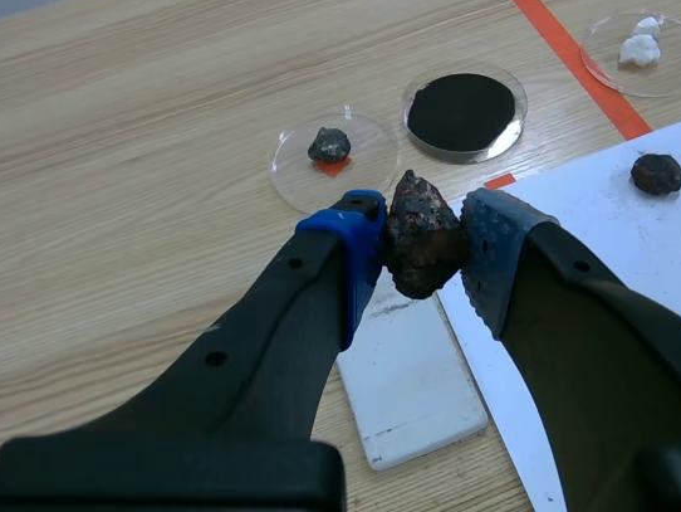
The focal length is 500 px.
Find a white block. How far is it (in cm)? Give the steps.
Pixel: (408, 374)
Opposite edges: (344, 388), (455, 344)
Size in the image = √((455 − 344)² + (388 − 344)²) = 119 px
True size ≈ 6.2 cm
Distance from the camera = focal length × true size / size in the image = 500 × 6.2 / 119 = 26.1 cm
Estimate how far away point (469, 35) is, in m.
0.403
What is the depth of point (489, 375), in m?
0.261
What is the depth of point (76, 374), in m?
0.289
